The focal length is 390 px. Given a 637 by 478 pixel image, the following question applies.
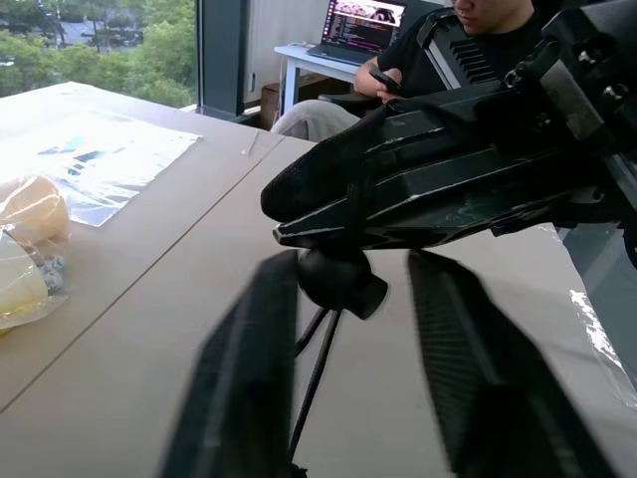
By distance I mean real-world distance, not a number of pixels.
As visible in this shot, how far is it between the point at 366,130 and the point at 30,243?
9.97 inches

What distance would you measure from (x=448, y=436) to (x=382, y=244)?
0.042 metres

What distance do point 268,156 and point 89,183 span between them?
21.1cm

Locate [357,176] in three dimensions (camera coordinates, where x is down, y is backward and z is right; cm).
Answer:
(-1.4, -8.8, 0.9)

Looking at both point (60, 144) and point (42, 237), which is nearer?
point (42, 237)

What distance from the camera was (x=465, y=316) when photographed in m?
0.070

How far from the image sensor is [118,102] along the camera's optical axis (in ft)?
1.869

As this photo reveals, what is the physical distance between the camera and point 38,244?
0.259 meters

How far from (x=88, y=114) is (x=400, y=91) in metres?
0.777

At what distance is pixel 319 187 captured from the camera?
0.298 ft

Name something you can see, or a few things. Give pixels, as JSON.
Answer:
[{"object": "seated person", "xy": [478, 29]}, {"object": "laptop", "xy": [362, 23]}, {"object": "small round cord stopper", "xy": [336, 280]}]

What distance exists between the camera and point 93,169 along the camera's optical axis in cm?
41.0

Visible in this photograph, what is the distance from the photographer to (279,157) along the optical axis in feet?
1.675

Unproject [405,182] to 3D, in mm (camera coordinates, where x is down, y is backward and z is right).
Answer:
(-12, -85, 19)

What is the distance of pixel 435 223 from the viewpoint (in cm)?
8.6

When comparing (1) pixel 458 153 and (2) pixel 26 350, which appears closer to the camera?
(1) pixel 458 153

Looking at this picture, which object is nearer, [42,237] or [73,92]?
[42,237]

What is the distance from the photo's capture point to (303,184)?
92 mm
